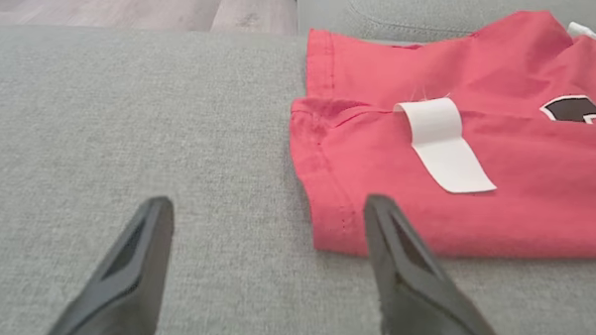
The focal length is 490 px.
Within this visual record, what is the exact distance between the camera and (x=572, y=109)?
0.276 m

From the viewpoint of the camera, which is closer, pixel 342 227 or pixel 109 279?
pixel 109 279

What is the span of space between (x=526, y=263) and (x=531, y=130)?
0.076 meters

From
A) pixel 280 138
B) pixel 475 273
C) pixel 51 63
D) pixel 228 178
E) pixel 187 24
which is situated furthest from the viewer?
pixel 187 24

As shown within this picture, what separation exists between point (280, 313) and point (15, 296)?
0.094m

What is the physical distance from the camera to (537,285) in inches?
7.46

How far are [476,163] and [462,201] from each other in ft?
0.090

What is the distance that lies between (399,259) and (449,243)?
115 mm

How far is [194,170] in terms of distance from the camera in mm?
228

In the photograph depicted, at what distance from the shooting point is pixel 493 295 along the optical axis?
0.604ft

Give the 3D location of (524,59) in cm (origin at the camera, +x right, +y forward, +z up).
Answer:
(14.5, 32.0, 6.9)

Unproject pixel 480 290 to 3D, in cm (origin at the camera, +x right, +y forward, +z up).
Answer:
(6.8, 18.6, -4.6)

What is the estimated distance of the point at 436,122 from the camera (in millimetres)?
233

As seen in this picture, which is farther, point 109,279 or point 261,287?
point 261,287

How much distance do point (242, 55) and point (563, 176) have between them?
226 millimetres

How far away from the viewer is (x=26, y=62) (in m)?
0.326

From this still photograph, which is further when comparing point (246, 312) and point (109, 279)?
point (246, 312)

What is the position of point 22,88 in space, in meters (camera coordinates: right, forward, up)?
(-0.171, 0.289, 0.049)

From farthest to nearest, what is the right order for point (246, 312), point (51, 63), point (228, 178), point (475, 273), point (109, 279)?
1. point (51, 63)
2. point (228, 178)
3. point (475, 273)
4. point (246, 312)
5. point (109, 279)

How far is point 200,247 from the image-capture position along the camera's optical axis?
0.624 ft

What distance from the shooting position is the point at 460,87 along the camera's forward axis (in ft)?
1.035

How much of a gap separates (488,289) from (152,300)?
5.58 inches

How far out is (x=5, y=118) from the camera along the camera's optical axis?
0.259m
